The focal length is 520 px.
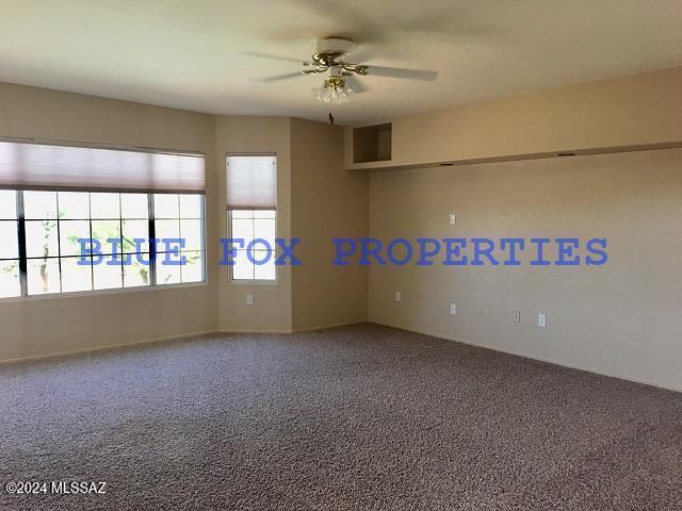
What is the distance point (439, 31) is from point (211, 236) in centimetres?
368

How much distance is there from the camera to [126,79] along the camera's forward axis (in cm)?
429

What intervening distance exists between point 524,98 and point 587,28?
1674 millimetres

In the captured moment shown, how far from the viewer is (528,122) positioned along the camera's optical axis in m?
4.64

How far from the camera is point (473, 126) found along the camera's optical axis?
199 inches

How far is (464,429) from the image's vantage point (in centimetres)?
336

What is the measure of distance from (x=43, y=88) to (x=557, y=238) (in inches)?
196

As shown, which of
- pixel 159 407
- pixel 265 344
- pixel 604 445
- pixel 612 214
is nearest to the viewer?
pixel 604 445

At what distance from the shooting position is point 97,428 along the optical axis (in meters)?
3.32

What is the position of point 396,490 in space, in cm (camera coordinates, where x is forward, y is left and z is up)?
(263, -29, -120)

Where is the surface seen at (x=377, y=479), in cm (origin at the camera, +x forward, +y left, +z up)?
(273, -19, -119)

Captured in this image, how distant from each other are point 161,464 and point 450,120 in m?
4.07

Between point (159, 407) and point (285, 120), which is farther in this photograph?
point (285, 120)

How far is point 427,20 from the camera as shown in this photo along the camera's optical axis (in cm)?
293

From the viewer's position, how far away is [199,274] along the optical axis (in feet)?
19.4

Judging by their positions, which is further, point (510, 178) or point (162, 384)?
point (510, 178)

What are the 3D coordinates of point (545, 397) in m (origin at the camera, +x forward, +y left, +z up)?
(3.97, -1.57, -1.10)

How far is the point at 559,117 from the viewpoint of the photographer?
4434mm

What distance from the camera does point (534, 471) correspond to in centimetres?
282

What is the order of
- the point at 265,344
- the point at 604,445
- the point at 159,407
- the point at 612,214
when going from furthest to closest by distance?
the point at 265,344, the point at 612,214, the point at 159,407, the point at 604,445

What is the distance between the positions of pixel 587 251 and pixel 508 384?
1.48 m

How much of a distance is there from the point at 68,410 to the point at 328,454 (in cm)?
193
